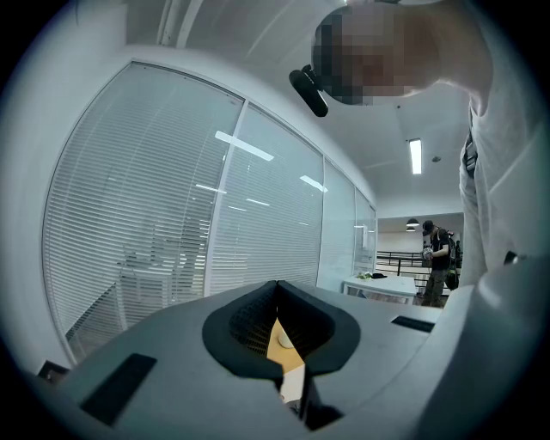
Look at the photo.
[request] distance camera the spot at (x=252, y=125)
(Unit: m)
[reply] 0.946 m.
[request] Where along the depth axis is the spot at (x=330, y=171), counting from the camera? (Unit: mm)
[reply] 1712 mm.
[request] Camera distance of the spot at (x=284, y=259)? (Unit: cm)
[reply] 107.0 cm.
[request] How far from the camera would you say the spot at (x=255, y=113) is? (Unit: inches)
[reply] 38.4 in.
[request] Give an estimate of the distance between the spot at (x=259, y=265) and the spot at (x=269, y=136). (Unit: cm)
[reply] 110.6 cm.
